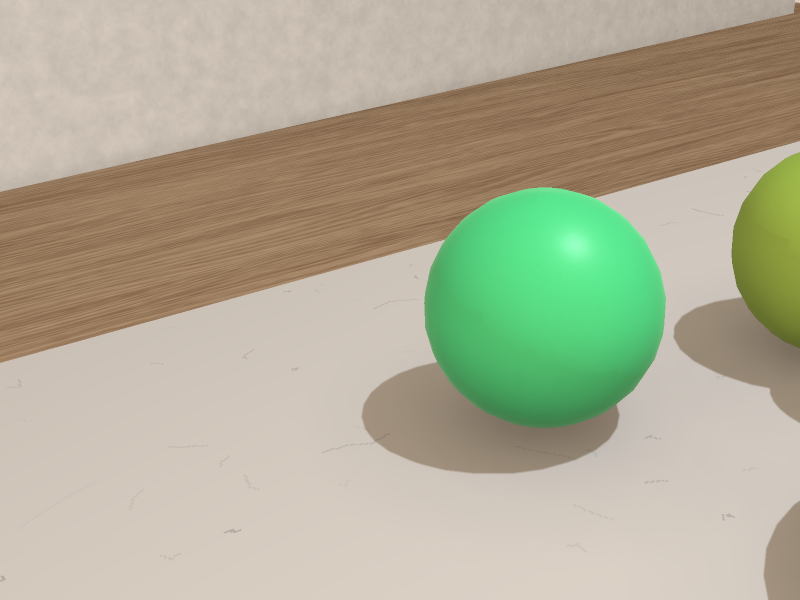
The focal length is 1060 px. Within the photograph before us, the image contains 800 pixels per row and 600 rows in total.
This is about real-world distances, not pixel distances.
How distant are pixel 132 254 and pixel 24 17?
0.897 metres

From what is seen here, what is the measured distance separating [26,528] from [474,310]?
0.108 m

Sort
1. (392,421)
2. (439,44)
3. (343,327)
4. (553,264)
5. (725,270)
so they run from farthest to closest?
(439,44) > (725,270) > (343,327) > (392,421) > (553,264)

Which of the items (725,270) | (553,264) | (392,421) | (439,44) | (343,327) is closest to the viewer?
(553,264)

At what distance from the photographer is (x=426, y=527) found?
0.223 m

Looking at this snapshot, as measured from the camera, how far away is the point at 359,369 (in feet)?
0.952

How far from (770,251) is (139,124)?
3172 mm

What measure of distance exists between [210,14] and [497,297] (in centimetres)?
325.6

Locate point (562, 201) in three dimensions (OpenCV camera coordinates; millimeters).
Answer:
(36, -22, 238)

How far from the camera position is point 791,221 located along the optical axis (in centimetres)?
26.1

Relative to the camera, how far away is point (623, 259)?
23.1 centimetres

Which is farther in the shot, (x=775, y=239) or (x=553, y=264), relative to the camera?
(x=775, y=239)

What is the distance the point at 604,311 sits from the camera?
0.226 meters

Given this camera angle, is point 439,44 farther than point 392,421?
Yes

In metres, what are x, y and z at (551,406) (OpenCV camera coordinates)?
(0.034, 0.024, 0.235)

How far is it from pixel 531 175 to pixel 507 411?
2.772 metres

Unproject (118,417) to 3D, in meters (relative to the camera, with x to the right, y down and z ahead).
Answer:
(-0.072, 0.030, 0.272)

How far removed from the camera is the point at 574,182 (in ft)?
9.478

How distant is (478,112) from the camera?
12.000 feet

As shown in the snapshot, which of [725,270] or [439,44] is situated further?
[439,44]

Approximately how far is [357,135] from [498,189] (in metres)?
0.751

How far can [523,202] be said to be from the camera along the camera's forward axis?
239 mm

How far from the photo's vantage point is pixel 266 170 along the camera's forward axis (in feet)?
10.278
